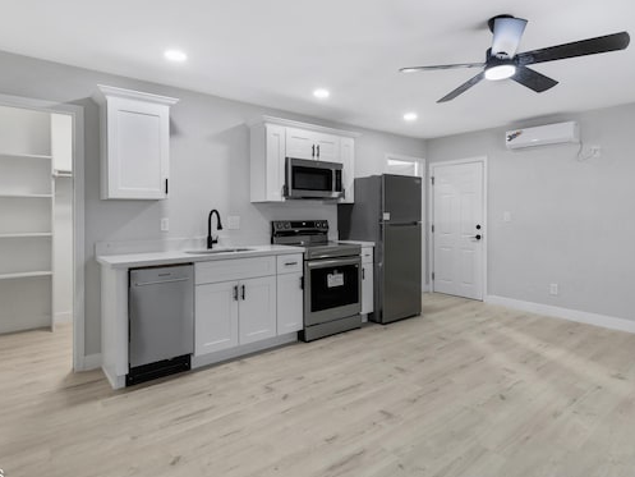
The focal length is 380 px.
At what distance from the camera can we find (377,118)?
4.72 meters

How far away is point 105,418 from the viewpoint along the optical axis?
243cm

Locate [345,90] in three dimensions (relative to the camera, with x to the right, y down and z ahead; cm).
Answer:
(27, -143, 366)

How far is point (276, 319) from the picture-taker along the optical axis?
3.58 meters

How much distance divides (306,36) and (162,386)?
2684 millimetres

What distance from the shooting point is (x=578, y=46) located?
2047mm

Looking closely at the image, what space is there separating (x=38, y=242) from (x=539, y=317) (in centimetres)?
579

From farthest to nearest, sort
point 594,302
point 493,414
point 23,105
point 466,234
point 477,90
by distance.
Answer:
point 466,234 > point 594,302 > point 477,90 > point 23,105 > point 493,414

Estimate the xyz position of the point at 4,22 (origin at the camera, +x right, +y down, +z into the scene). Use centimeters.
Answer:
(-196, -135, 238)

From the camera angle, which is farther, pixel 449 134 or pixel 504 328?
pixel 449 134

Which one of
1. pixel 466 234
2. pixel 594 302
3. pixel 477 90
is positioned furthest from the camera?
pixel 466 234

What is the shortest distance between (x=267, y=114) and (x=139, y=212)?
1733mm

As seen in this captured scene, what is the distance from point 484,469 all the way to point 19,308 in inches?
182

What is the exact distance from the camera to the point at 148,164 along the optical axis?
318 centimetres

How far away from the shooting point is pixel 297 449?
6.92 ft

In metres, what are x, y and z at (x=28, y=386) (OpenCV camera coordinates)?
(-2.11, 1.08, 2.87)

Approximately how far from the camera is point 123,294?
2.79 metres

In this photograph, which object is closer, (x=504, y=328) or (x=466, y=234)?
(x=504, y=328)

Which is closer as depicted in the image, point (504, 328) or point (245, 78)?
point (245, 78)

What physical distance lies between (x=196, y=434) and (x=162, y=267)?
1215mm

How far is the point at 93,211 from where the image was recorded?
3167mm

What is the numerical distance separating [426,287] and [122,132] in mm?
4807

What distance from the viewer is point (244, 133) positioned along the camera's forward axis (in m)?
4.01
